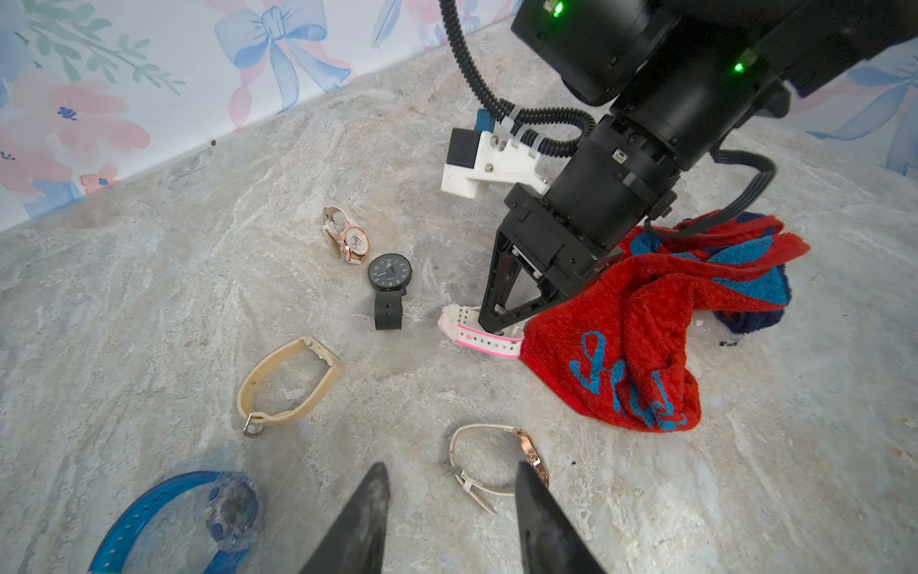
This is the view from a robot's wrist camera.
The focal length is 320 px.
If I'm looking through this camera, how far away is the black watch at <390, 268> (mm)? Roughly is fine. 295 mm.
Say whether the red towel at <604, 347> is left of the gripper. Write 1 for yes and 0 for no. 0
How far forward until the jaws are level with the white strap at <457, 324> (mm)? Roughly is fine. 160 mm.
What distance lies between the beige strap at <275, 359> and the tips of the gripper (mm)? Roughly is fine. 206 mm.
how far sideways is the black watch at <390, 268> from the tool tip
Report lengths in mm. Roughly is fine. Left by 57 mm.
how far ahead of the gripper tips is the red towel at <604, 347> along its axis
Report lengths in mm. Roughly is fine. 152 mm.
